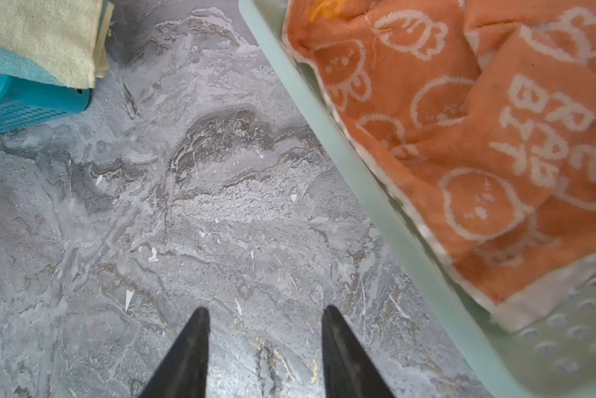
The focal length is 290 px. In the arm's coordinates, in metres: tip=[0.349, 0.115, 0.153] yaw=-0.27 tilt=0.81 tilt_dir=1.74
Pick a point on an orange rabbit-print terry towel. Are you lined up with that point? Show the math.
Orange rabbit-print terry towel: pixel (498, 56)
Where the gripper would land, going straight down: (335, 273)
Offset right in the picture ≈ 0.110 m
Offset up in the picture ≈ 0.123 m
Picture right, in the arm's axes = (cos(yaw), sin(yaw)) = (cos(-0.27), sin(-0.27)) = (0.964, -0.267)
Picture up, in the arm's axes = (-sin(yaw), cos(yaw)) = (0.267, 0.964)
Move = offset right × picture right + offset up × picture up = 0.110 × (0.964, -0.267) + 0.123 × (0.267, 0.964) = (0.139, 0.089) m
Target = tip + move = (0.349, 0.115) + (0.139, 0.089) = (0.488, 0.204) m
Distance to move = √(0.139² + 0.089²) = 0.165 m
Lined up (within 0.02 m)? 0.165 ≥ 0.02, so no
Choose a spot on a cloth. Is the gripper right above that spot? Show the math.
Cloth: pixel (7, 12)
Where the gripper would land, going straight down: (335, 273)
Offset right in the picture ≈ -0.237 m
Offset up in the picture ≈ 0.197 m
Picture right, in the arm's axes = (cos(yaw), sin(yaw)) = (cos(-0.27), sin(-0.27)) = (0.964, -0.267)
Picture up, in the arm's axes = (-sin(yaw), cos(yaw)) = (0.267, 0.964)
Move = offset right × picture right + offset up × picture up = -0.237 × (0.964, -0.267) + 0.197 × (0.267, 0.964) = (-0.176, 0.253) m
Target = tip + move = (0.349, 0.115) + (-0.176, 0.253) = (0.173, 0.368) m
Distance to move = √((-0.176)² + 0.253²) = 0.308 m
Lined up (within 0.02 m)? 0.308 ≥ 0.02, so no
